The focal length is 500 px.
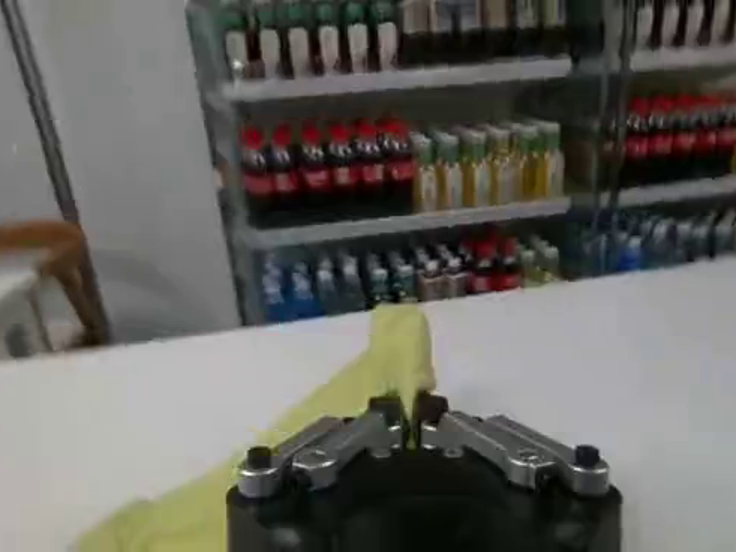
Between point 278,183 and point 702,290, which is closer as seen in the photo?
point 702,290

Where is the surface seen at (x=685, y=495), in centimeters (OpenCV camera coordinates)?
(19.8, 13.7, 29.9)

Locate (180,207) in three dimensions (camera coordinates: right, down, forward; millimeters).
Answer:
(-672, -244, 1788)

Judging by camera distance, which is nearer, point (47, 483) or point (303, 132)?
point (47, 483)

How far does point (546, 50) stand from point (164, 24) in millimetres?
1183

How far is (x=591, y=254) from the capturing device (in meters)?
1.346

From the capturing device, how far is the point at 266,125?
1.502m

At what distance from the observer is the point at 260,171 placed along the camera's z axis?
124.9 cm

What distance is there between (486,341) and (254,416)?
0.788 ft

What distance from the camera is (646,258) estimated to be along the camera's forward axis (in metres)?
1.479

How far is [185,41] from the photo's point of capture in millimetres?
1616

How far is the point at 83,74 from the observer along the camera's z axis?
162.2 cm

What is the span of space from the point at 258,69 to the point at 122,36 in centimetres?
71.1

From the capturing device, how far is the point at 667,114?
136.8 centimetres

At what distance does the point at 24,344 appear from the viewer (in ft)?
2.902

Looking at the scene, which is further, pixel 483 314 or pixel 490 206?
pixel 490 206

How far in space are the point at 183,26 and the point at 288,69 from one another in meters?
0.632
